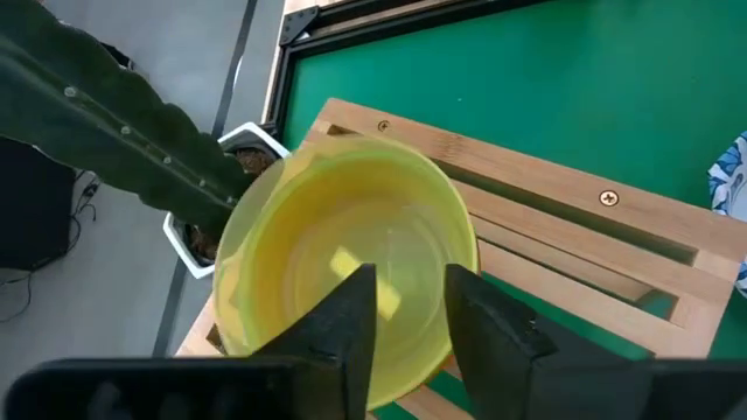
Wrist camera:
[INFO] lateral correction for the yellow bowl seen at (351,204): Left.
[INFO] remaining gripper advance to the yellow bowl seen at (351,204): 96 mm.
